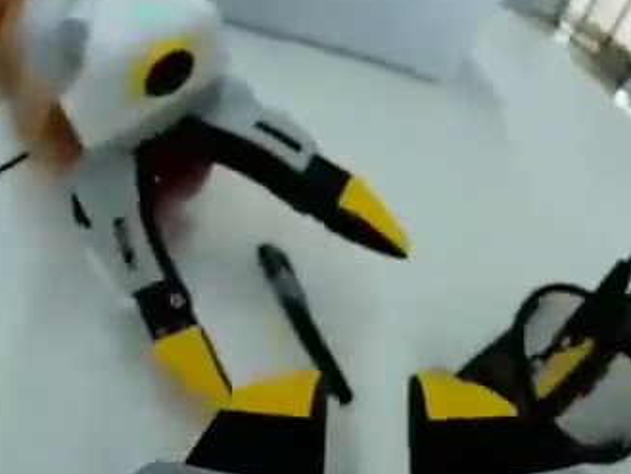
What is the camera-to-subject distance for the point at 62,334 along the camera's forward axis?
184 millimetres

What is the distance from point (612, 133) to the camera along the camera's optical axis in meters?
0.662

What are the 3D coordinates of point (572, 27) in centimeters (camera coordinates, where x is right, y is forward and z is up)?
(379.5, 459.6, 308.1)

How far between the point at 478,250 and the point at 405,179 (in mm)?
91

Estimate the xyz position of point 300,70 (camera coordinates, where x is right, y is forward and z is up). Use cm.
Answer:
(-2.1, 43.3, 18.7)

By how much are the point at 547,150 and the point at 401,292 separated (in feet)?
1.227

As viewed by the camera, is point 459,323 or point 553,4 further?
point 553,4

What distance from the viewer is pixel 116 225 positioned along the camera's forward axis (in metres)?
0.161

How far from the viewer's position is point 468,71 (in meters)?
0.597

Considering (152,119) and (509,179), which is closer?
(152,119)

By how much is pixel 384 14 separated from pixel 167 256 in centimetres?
41.0

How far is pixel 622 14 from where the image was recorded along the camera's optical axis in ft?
12.285

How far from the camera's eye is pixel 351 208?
198 millimetres

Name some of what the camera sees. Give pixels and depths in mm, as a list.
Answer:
- pen holder (585, 373): 148 mm

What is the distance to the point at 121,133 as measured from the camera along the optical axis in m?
0.154

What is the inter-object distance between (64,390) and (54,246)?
0.090 metres

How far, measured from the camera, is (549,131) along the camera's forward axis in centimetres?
53.6

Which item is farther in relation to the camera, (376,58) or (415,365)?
(376,58)
